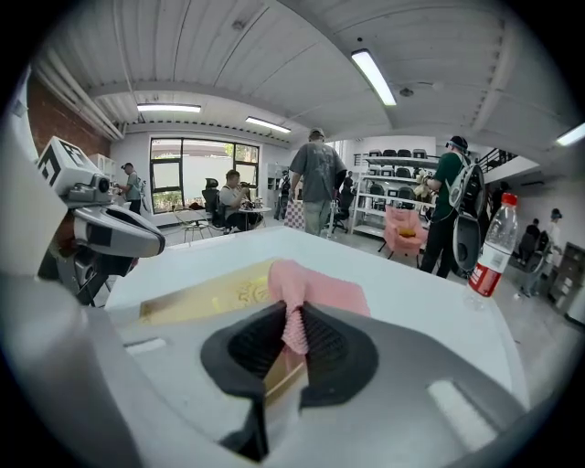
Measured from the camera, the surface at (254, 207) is 6.9 feet away.
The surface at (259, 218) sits 8.1 feet from the camera.
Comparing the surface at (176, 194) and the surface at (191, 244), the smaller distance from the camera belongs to the surface at (191, 244).
